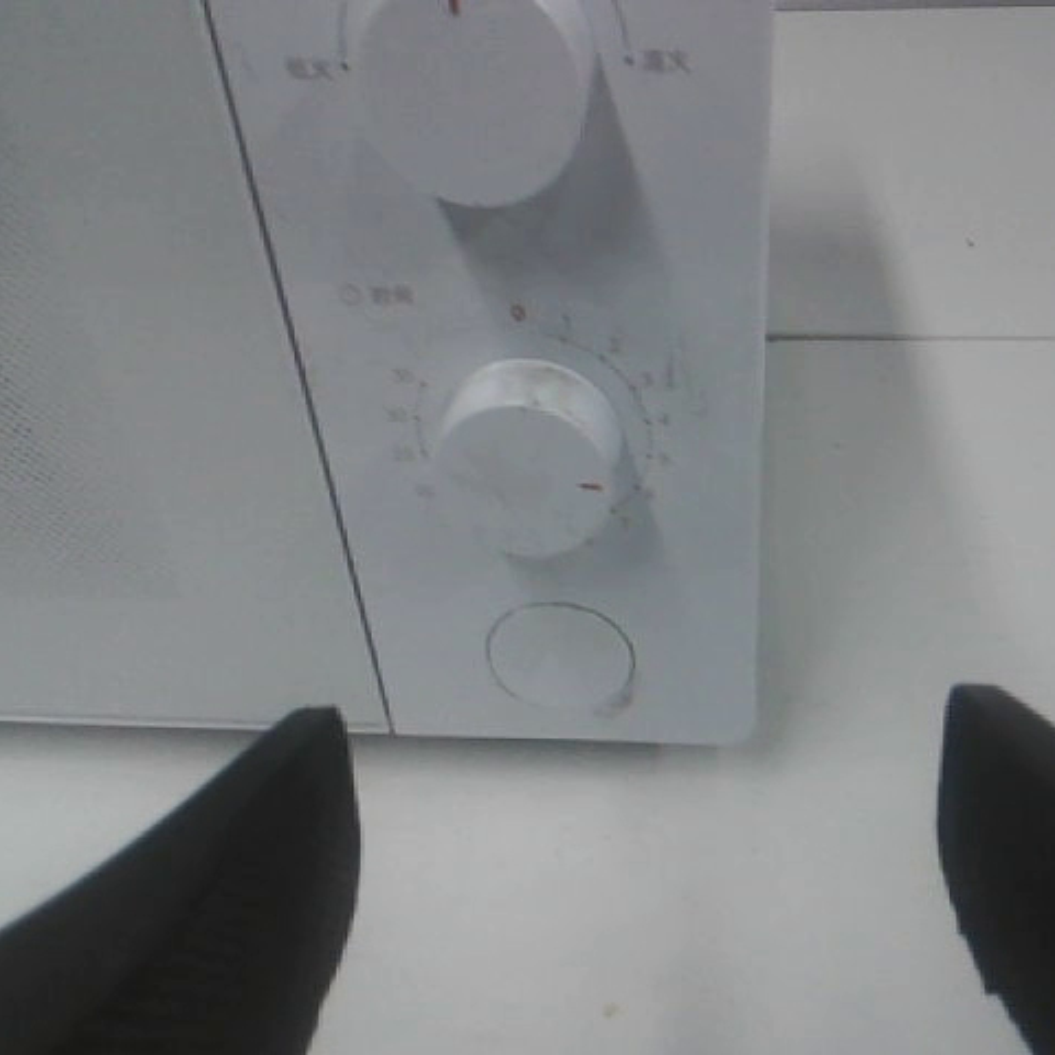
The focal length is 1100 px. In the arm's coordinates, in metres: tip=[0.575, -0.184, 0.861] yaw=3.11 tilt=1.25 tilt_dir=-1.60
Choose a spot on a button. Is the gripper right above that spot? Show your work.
Button: pixel (563, 656)
Spot straight below the gripper: below the image
Error right in the image ≈ -0.011 m
Error up in the image ≈ 0.104 m
Image right, in the arm's axes = (cos(yaw), sin(yaw)) = (cos(3.11), sin(3.11)) = (-1.000, 0.032)
Image up, in the arm's axes = (-sin(yaw), cos(yaw)) = (-0.032, -1.000)
Move = error right × image right + error up × image up = -0.011 × (-1.000, 0.032) + 0.104 × (-0.032, -1.000) = (0.008, -0.104) m
New position = tip + move = (0.575, -0.184) + (0.008, -0.104) = (0.583, -0.288) m
Distance to move = √(0.008² + (-0.104)²) = 0.104 m
Lined up (within 0.02 m)? 0.104 ≥ 0.02, so no
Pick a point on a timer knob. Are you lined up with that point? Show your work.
Timer knob: pixel (535, 453)
Spot straight below the gripper: below the image
Error right in the image ≈ -0.017 m
Error up in the image ≈ 0.095 m
Image right, in the arm's axes = (cos(yaw), sin(yaw)) = (cos(3.11), sin(3.11)) = (-1.000, 0.032)
Image up, in the arm's axes = (-sin(yaw), cos(yaw)) = (-0.032, -1.000)
Move = error right × image right + error up × image up = -0.017 × (-1.000, 0.032) + 0.095 × (-0.032, -1.000) = (0.014, -0.096) m
New position = tip + move = (0.575, -0.184) + (0.014, -0.096) = (0.589, -0.280) m
Distance to move = √(0.014² + (-0.096)²) = 0.097 m
Lined up (within 0.02 m)? 0.097 ≥ 0.02, so no
